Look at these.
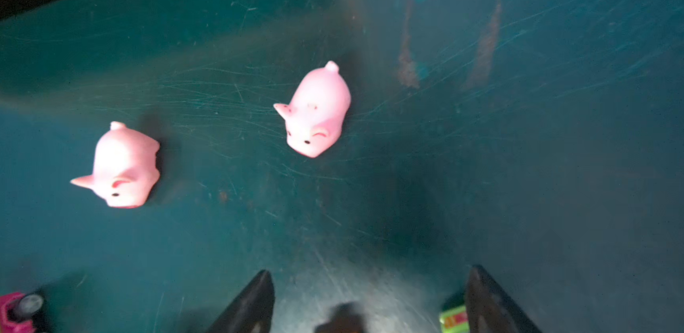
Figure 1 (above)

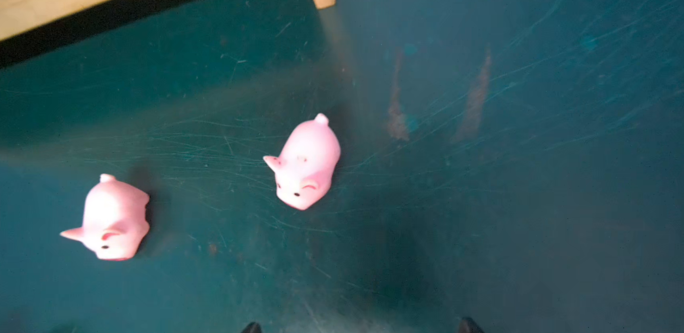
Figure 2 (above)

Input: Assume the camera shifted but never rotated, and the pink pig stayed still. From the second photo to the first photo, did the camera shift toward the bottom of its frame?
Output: yes
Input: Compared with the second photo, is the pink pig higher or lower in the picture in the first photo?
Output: higher
